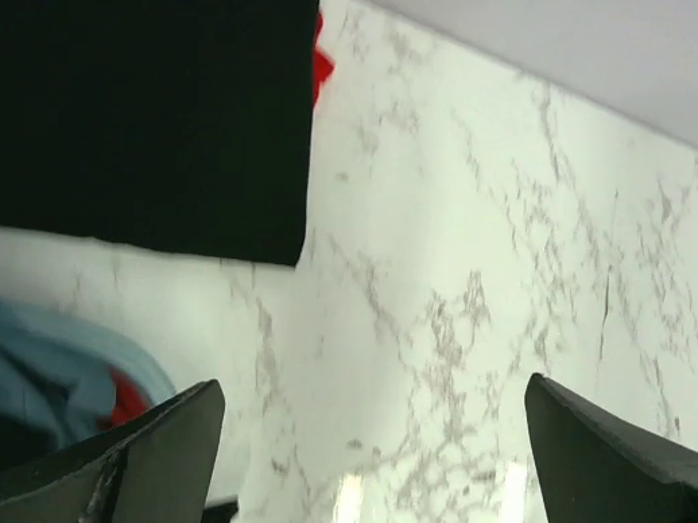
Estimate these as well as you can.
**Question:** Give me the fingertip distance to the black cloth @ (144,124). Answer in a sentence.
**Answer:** Measured at the fingertips, my distance to the black cloth @ (144,124) is 13 inches.

